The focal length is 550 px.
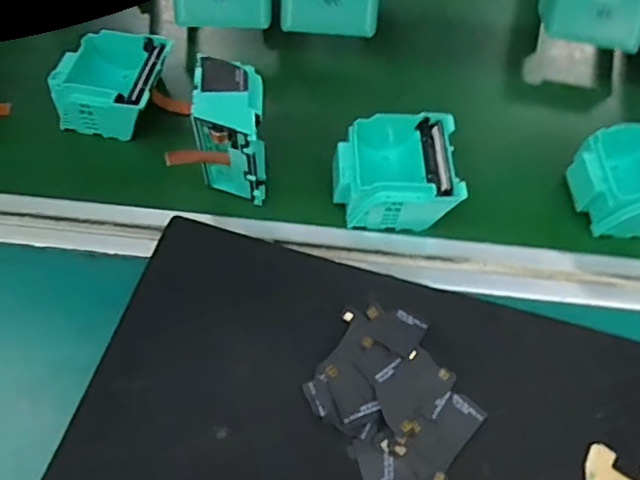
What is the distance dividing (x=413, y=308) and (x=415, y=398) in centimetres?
5.5

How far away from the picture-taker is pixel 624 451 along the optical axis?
0.974 ft

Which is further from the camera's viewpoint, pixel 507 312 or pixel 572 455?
pixel 507 312

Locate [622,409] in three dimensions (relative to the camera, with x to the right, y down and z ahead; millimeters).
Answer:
(168, 94, 307)

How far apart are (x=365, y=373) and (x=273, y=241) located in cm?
10.6

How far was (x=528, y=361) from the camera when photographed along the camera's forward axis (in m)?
0.319

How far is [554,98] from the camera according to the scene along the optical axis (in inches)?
18.01

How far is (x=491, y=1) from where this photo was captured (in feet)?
1.704

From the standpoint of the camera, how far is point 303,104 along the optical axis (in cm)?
43.9

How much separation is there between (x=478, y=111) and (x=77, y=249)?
31.9 centimetres

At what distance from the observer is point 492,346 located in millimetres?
322

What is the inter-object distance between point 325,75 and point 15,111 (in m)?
0.242

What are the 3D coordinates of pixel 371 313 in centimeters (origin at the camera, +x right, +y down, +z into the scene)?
(3.1, 4.3, 32.7)

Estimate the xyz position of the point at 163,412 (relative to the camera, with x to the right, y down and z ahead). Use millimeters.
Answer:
(-82, 91, 292)

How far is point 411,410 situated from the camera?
29.8cm

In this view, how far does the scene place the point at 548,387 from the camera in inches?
12.26

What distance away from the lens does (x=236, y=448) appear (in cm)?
29.0

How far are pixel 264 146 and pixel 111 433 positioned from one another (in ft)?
0.726

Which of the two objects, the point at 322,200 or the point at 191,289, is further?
the point at 322,200

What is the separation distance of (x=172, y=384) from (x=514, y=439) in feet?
0.612

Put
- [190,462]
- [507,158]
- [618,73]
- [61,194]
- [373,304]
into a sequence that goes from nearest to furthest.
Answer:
[190,462], [373,304], [61,194], [507,158], [618,73]

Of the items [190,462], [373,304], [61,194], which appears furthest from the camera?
[61,194]

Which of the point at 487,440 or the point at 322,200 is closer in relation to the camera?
the point at 487,440
